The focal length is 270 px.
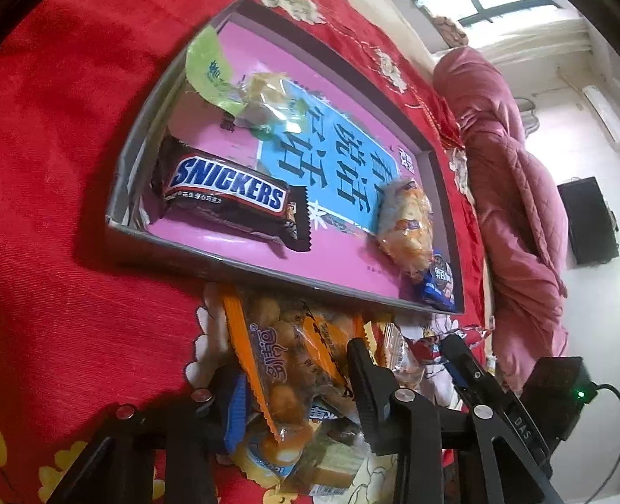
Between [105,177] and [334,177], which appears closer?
[105,177]

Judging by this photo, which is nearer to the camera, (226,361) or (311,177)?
(226,361)

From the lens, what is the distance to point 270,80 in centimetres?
12.3

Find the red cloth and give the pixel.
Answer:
(53, 196)

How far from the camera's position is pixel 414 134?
299 millimetres

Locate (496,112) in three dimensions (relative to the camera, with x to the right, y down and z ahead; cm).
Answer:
(54.4, -42.6, 56.0)

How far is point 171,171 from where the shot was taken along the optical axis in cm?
9.1

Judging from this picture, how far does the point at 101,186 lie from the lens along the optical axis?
0.084 metres

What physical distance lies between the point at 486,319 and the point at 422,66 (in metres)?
0.839

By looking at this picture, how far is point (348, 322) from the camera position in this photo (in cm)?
14.2

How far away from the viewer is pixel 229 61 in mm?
148

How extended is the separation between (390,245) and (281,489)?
0.173m

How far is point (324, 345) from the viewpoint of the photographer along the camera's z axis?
114 mm

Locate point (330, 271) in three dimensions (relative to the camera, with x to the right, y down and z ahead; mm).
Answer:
(13, 12, 161)

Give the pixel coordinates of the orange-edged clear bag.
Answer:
[278,369]

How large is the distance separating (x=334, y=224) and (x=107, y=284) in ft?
0.446

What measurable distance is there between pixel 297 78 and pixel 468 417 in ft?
0.820

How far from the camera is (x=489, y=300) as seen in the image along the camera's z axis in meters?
0.530

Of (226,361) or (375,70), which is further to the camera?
(375,70)
